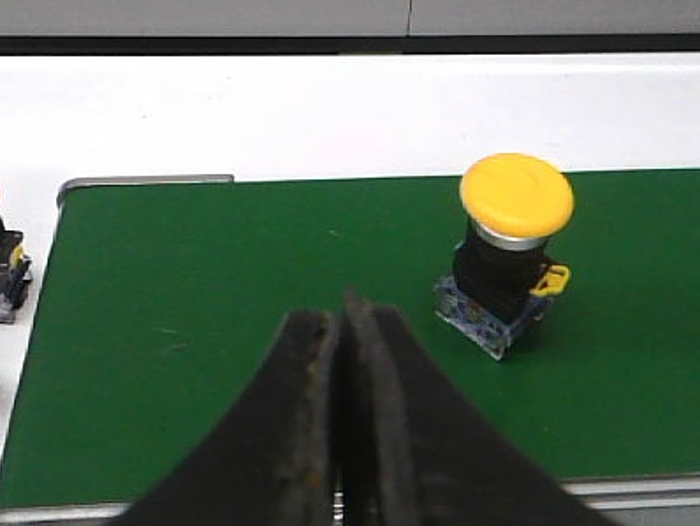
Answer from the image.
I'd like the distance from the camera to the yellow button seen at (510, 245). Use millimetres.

299 millimetres

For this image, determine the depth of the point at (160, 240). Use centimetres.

37.2 centimetres

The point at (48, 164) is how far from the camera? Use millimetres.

493 millimetres

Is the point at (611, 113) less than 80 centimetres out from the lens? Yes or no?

yes

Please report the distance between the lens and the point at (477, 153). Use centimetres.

51.2 centimetres

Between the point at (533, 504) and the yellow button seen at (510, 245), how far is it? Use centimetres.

23.1 centimetres

